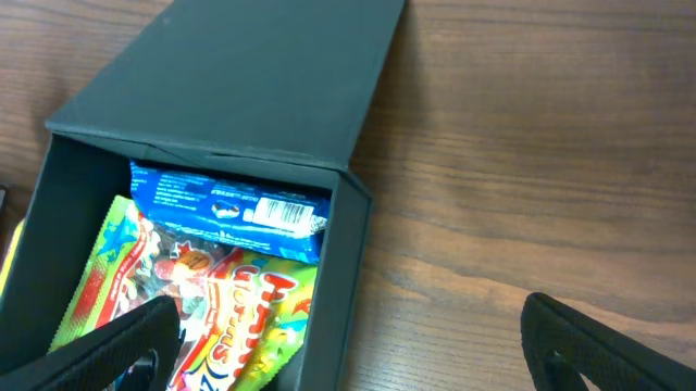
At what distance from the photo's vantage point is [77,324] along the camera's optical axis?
0.24 m

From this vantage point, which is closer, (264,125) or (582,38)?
(264,125)

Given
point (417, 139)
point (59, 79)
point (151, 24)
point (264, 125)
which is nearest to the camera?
point (264, 125)

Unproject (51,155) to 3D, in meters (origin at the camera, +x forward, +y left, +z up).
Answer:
(0.227, 0.190, 0.025)

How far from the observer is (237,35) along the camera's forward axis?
0.26 m

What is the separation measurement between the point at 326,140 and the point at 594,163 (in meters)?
0.17

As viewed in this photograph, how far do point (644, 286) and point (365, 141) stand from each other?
0.623 ft

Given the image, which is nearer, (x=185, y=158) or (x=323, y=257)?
(x=323, y=257)

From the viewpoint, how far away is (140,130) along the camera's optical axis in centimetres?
20.6

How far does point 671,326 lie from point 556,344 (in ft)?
0.62

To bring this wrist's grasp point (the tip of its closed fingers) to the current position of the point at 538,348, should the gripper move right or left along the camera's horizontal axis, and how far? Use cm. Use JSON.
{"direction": "right", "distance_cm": 4.5}

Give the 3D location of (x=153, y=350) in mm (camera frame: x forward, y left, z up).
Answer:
(87, 47, -39)

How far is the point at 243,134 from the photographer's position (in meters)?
0.19

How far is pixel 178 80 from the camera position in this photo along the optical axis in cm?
23.1

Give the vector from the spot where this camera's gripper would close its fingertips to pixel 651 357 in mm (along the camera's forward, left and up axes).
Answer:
(-36, -51, 7)

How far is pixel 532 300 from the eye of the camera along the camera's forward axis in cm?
8.7

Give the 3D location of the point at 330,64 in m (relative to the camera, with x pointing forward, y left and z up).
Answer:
(0.217, 0.009, 0.080)

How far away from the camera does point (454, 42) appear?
0.25m

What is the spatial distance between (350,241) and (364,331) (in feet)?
0.24

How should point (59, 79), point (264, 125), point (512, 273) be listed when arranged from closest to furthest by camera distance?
point (264, 125), point (512, 273), point (59, 79)

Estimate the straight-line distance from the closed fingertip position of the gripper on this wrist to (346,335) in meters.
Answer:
0.14

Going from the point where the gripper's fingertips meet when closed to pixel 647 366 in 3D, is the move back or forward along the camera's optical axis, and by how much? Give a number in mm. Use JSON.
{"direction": "back", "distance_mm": 37}

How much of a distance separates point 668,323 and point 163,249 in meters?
0.31

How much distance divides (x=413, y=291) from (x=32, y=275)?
245 mm

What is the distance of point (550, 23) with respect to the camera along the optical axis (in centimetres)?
23.9

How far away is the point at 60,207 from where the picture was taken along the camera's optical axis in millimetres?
234

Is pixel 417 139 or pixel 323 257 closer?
pixel 323 257
